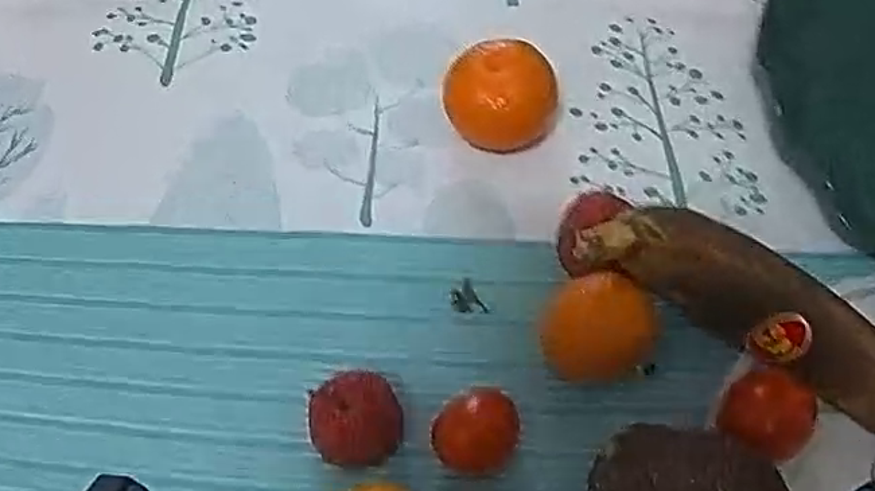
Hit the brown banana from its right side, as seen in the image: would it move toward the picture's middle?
yes

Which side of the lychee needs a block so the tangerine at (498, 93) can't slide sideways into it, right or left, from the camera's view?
right

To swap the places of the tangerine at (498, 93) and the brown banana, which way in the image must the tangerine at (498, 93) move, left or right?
right

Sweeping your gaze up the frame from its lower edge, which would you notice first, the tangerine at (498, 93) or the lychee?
the lychee

